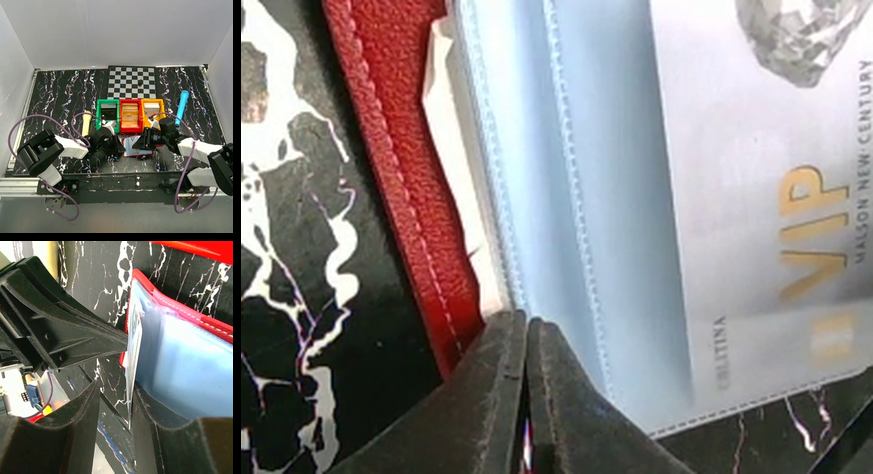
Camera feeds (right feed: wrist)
[INFO] camera-to-silver VIP credit card at pixel 825,139 distance: 5 inches
[INFO] the spot at pixel 744,99 depth (from camera): 5 inches
[INFO] the spot at pixel 492,325 depth from viewpoint: 5 inches
[INFO] Euclidean distance the spot at pixel 481,62 to the spot at pixel 751,137: 2 inches
[INFO] the spot at pixel 266,84 to the silver VIP credit card at pixel 825,139 straight line: 3 inches
[INFO] the spot at pixel 481,62 depth from viewpoint: 5 inches
[INFO] the spot at pixel 558,134 observed depth: 5 inches
